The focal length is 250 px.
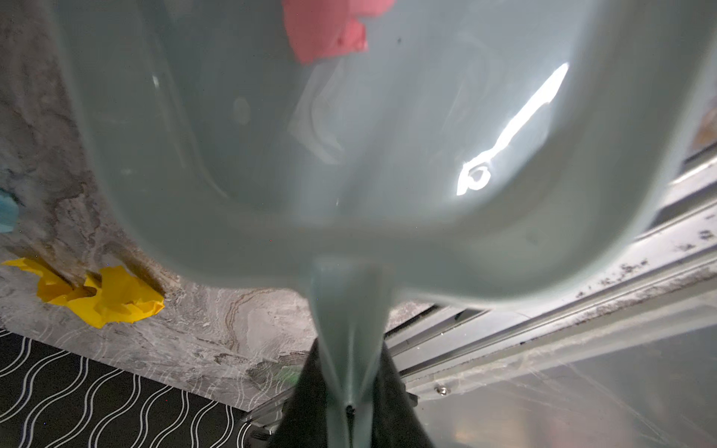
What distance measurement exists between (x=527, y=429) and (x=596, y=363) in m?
0.145

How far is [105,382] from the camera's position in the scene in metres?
0.410

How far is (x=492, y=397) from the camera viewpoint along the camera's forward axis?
0.208 metres

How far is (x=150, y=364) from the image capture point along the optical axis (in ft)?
1.103

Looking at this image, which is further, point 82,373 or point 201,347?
point 82,373

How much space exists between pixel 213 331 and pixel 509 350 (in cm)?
24.1

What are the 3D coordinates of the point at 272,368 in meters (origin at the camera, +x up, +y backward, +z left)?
(-0.158, -0.269, 0.086)

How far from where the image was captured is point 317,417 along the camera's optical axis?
0.064 metres

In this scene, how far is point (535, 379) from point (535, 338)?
0.157 ft

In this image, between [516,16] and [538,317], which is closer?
[516,16]

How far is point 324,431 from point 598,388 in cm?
21.1

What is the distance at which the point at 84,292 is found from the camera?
20.9cm

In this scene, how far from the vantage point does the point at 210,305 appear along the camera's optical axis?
7.80 inches

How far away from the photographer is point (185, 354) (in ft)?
0.934

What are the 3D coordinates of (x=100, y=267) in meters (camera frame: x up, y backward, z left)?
(-0.040, -0.188, 0.189)

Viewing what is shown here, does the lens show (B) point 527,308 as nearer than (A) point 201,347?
Yes

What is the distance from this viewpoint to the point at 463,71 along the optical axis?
0.064 m

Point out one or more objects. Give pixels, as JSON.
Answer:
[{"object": "pale blue dustpan", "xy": [349, 155]}]
